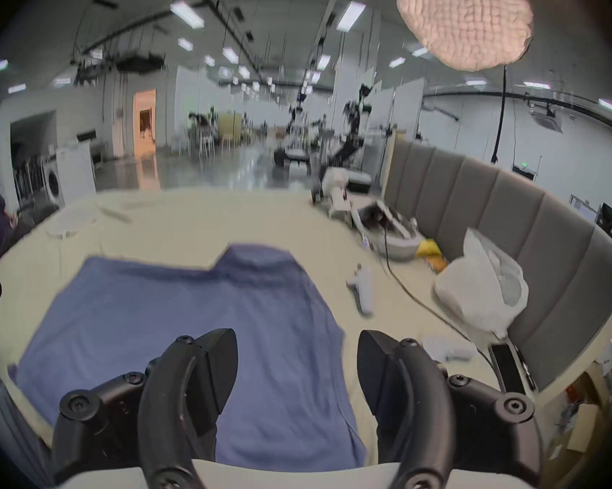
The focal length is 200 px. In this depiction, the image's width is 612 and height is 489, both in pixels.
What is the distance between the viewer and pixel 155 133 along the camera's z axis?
194.53 inches

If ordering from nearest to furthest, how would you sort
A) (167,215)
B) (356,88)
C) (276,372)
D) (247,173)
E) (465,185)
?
1. (276,372)
2. (465,185)
3. (167,215)
4. (247,173)
5. (356,88)

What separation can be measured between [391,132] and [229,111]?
5834 mm

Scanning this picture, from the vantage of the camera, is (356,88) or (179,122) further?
(179,122)

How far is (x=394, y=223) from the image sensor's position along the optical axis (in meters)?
0.61

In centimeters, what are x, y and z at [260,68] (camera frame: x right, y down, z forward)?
(-151.4, -594.8, 513.0)

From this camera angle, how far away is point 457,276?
431 millimetres

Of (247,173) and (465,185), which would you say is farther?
(247,173)

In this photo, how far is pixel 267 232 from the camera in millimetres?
630

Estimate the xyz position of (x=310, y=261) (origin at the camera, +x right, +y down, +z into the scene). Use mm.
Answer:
(11, 43, 529)

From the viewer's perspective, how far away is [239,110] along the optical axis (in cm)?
564.7

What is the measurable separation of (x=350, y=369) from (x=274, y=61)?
26.389ft

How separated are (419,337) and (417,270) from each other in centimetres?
24.8

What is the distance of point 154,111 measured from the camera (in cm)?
452.7

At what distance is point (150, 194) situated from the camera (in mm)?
815

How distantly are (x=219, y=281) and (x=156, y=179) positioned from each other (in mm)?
3560

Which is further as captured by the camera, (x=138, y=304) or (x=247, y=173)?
(x=247, y=173)

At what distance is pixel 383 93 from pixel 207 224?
3854 millimetres

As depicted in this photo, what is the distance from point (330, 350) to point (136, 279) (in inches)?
17.79

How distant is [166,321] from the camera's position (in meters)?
0.31

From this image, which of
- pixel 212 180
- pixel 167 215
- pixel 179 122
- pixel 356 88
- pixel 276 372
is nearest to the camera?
pixel 276 372

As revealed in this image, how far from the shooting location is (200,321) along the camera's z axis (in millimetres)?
325

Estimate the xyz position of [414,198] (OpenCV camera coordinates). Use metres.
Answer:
(0.464, -0.192, 0.783)
